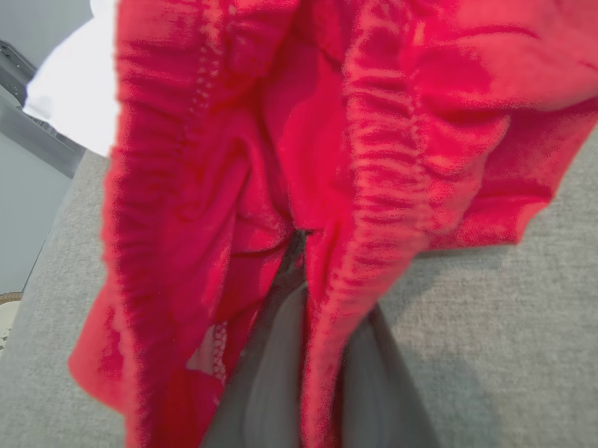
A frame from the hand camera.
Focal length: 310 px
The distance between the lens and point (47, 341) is 134 mm.
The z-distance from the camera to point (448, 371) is 85 mm.
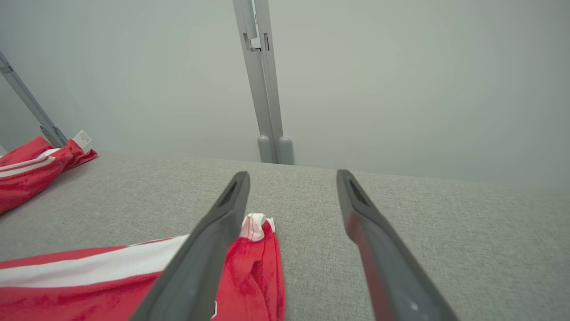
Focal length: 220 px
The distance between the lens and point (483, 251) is 197 mm.
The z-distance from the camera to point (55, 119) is 893 mm.
